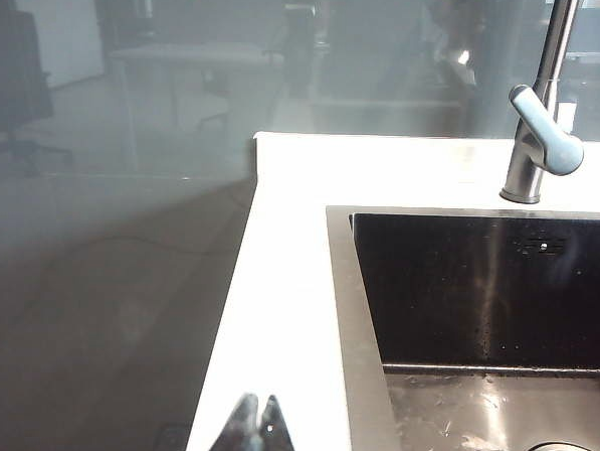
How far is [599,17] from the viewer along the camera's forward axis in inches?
21.90

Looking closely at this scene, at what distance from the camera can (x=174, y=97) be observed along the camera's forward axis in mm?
577

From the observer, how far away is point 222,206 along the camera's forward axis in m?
0.64

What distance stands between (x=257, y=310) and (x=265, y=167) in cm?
31.0

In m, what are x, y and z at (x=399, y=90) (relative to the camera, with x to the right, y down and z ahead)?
(0.128, -0.174, 0.588)

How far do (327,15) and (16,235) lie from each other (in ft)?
1.67

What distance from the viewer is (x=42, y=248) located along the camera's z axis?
650 mm

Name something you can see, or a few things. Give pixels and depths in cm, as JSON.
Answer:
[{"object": "pale tabletop", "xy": [278, 289], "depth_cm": 35.3}]

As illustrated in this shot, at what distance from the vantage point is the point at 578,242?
500 millimetres

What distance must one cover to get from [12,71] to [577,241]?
68.5 centimetres

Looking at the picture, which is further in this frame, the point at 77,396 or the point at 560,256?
the point at 77,396

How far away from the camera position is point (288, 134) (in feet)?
1.97

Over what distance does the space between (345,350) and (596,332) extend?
0.42m

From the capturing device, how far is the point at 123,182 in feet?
2.02

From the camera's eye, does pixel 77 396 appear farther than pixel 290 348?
Yes

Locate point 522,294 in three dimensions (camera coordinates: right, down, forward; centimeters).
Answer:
(25.5, 7.9, 52.3)

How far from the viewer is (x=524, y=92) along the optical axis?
448mm

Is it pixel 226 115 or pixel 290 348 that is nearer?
pixel 290 348
